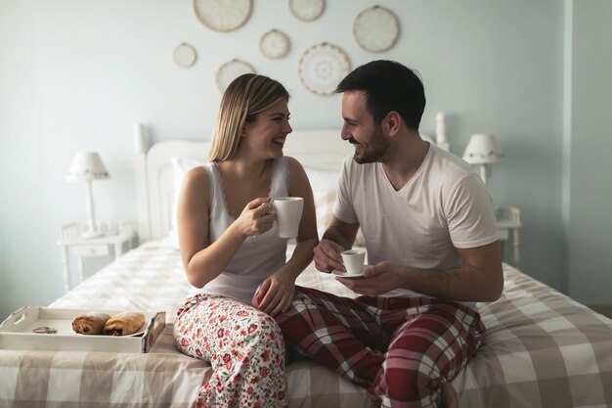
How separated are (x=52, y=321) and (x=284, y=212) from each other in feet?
2.66

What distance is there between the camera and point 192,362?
1.27 meters

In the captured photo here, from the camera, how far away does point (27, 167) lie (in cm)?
326

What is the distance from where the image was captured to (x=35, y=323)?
1550 mm

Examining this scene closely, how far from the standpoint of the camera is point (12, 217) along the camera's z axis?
3297mm

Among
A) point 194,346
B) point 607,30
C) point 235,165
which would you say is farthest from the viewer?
point 607,30

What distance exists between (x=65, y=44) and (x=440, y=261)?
2.75m

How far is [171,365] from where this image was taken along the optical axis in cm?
126

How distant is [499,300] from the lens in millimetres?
1794

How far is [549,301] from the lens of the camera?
1715 millimetres

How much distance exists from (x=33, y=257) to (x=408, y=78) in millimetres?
2820

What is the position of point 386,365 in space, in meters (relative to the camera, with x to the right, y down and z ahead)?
(0.18, 0.35, 1.16)

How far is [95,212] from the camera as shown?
327 cm

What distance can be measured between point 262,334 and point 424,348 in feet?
1.17

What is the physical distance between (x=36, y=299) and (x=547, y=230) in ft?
10.6

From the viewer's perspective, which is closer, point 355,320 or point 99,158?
point 355,320

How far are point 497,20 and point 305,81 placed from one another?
1194mm

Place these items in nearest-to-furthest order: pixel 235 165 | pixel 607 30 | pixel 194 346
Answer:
pixel 194 346 < pixel 235 165 < pixel 607 30

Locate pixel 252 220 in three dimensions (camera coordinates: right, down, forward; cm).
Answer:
(-13, 4, 129)

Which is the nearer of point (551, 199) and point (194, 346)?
point (194, 346)

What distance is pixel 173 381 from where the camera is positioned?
124 centimetres

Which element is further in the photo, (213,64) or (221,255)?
(213,64)

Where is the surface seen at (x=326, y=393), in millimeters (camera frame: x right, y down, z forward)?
(46, 435, 1220)
